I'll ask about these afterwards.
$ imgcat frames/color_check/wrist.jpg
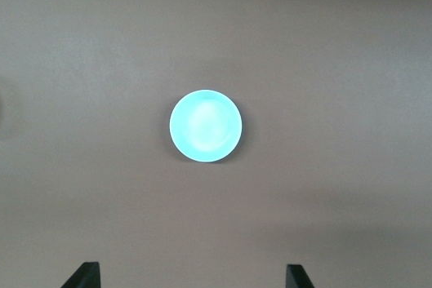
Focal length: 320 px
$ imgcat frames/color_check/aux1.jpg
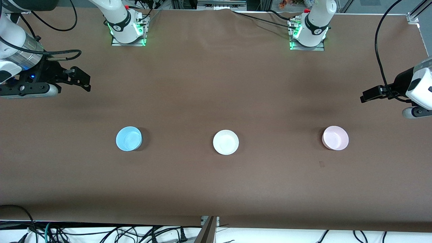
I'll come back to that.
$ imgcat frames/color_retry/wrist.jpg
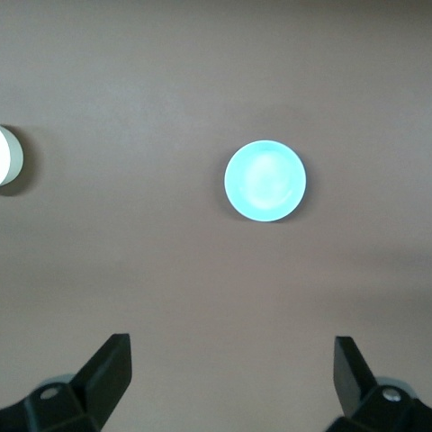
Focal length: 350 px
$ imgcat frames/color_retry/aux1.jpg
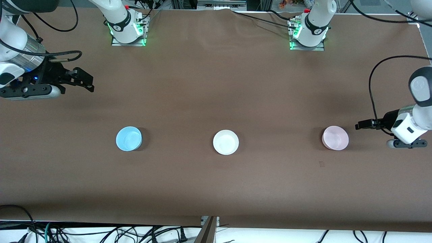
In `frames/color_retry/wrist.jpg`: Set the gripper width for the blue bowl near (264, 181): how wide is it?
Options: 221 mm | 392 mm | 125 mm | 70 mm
125 mm
